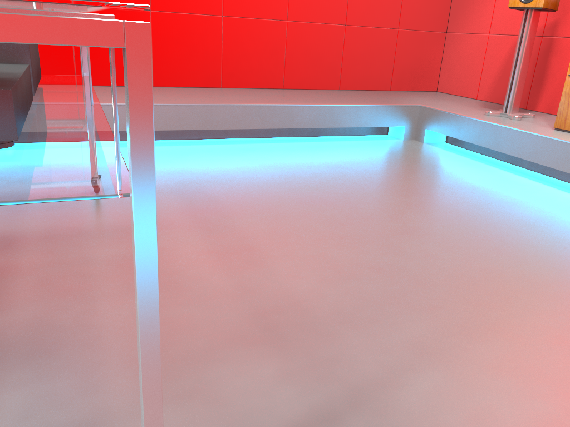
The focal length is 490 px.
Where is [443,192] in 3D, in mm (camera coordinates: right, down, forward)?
(758, -103, 2363)

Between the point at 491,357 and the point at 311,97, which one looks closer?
the point at 491,357

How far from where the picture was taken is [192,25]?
11.3 ft

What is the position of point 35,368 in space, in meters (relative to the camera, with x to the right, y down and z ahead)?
(-0.51, 0.32, 1.01)

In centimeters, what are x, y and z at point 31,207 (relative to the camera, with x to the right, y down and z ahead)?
(-95, -2, 184)

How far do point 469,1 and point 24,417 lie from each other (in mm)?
4234

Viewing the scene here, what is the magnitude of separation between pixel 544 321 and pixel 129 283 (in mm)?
1115

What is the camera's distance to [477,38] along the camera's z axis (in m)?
3.96

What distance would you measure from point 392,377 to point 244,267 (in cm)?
59

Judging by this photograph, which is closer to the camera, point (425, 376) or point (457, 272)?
point (425, 376)

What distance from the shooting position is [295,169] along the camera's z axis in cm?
258

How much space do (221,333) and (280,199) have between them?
3.36ft

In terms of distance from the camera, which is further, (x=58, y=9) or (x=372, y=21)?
(x=372, y=21)

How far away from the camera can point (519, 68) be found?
3027 mm

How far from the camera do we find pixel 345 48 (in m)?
3.96

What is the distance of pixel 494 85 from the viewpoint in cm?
384

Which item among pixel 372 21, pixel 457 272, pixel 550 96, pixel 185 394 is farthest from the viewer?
pixel 372 21

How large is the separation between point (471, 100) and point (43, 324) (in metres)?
3.62

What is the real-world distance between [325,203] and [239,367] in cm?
115

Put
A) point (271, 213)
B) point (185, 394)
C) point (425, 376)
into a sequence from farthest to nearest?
point (271, 213)
point (425, 376)
point (185, 394)

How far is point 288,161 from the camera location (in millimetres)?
2739

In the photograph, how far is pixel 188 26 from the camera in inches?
136

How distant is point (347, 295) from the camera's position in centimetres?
137
